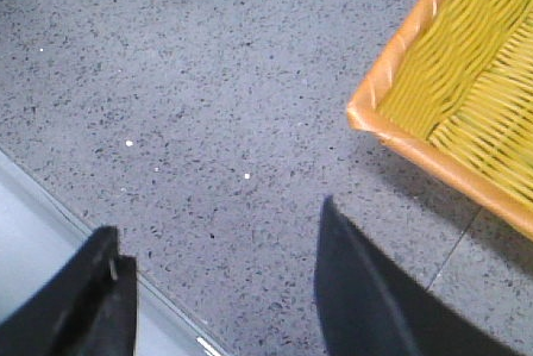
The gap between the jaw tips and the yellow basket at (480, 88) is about 27 centimeters.
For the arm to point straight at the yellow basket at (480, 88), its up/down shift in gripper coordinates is 4 centimeters down.
